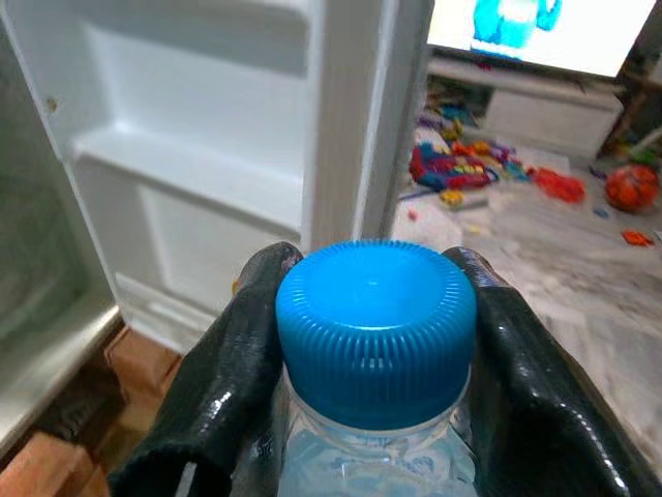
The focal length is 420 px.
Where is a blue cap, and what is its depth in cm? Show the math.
Pixel: (375, 316)
Edge pixels: (279, 335), (474, 335)
Size in the image = 474 - 279 = 195 px
Actual size ≈ 3.1 cm
Depth = focal length · actual size / size in the image = 420 · 3.1 / 195 = 6.7 cm
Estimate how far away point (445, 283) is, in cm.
7.0
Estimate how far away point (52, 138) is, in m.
0.48
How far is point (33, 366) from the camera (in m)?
0.70
